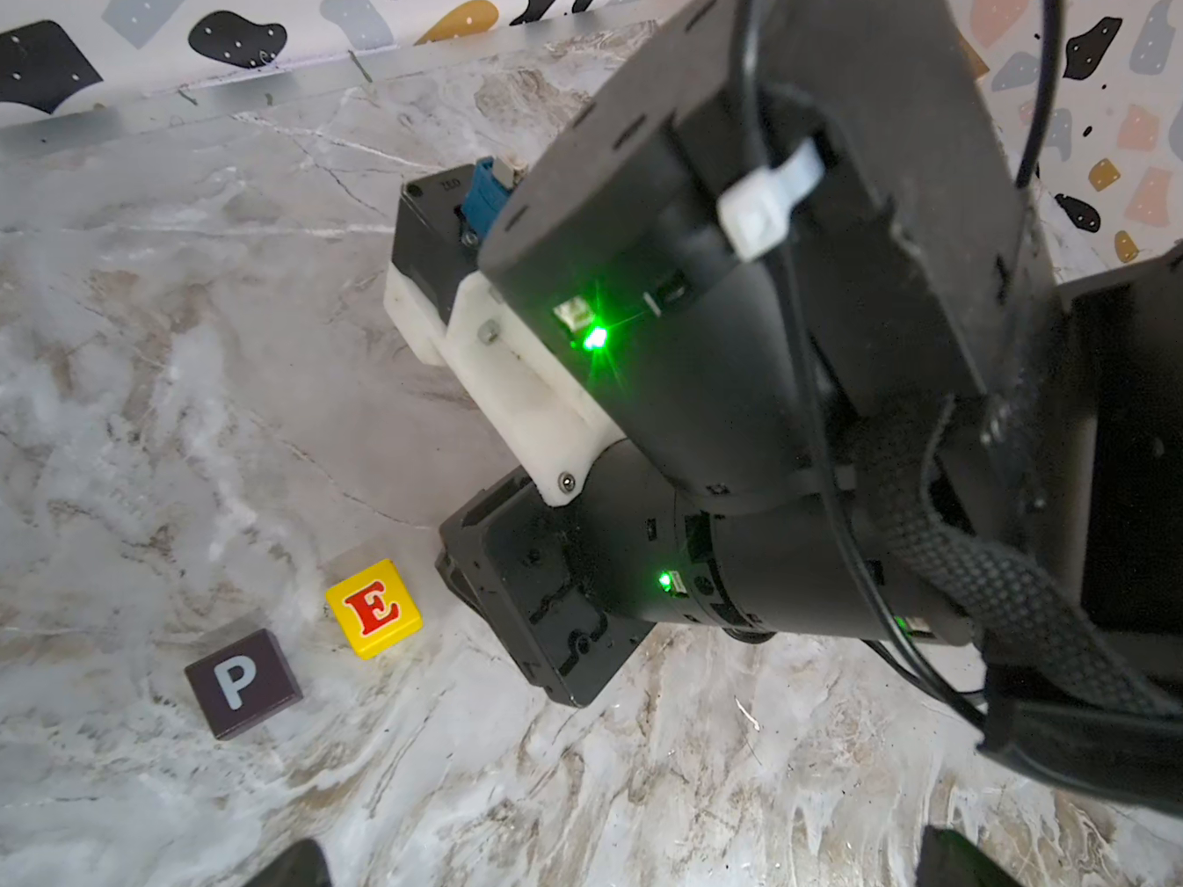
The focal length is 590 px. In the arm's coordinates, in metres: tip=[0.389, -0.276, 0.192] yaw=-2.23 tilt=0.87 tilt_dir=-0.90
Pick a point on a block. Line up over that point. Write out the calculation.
Block: pixel (372, 606)
Going straight down, the gripper lands at: (514, 809)
Error right in the image ≈ -0.066 m
Error up in the image ≈ 0.073 m
Image right, in the arm's axes = (cos(yaw), sin(yaw)) = (cos(-2.23), sin(-2.23)) = (-0.612, -0.790)
Image up, in the arm's axes = (-sin(yaw), cos(yaw)) = (0.790, -0.612)
Move = error right × image right + error up × image up = -0.066 × (-0.612, -0.790) + 0.073 × (0.790, -0.612) = (0.098, 0.007) m
New position = tip + move = (0.389, -0.276) + (0.098, 0.007) = (0.487, -0.269) m
Distance to move = √(0.098² + 0.007²) = 0.098 m
Lined up before moving (within 0.02 m)? 0.098 ≥ 0.02, so no
